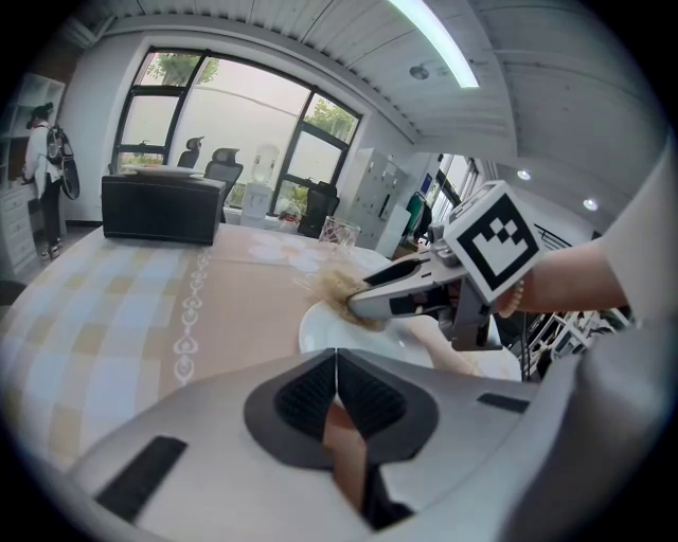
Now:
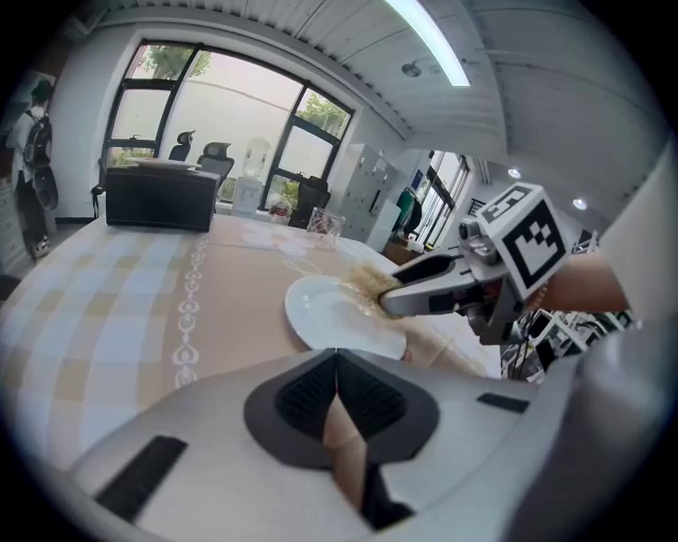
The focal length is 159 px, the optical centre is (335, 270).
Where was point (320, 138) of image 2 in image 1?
[329, 143]
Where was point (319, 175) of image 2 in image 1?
[328, 180]
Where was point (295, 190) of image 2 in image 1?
[304, 195]
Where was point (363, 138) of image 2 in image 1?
[372, 142]
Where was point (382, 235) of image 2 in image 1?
[392, 240]
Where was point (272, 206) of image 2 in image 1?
[281, 212]
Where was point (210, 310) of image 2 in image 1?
[212, 349]
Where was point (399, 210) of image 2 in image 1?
[409, 214]
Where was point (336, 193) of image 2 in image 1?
[345, 198]
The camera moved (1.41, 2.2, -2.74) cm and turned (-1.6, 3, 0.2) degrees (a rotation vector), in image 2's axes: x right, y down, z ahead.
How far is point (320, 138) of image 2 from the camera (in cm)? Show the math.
Same point in image 1: (329, 143)
Lens distortion: too large to triangulate
Estimated depth ≈ 212.2 cm
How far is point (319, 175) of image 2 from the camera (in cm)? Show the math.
Same point in image 1: (328, 180)
Lens distortion: too large to triangulate
Estimated depth ≈ 249.2 cm
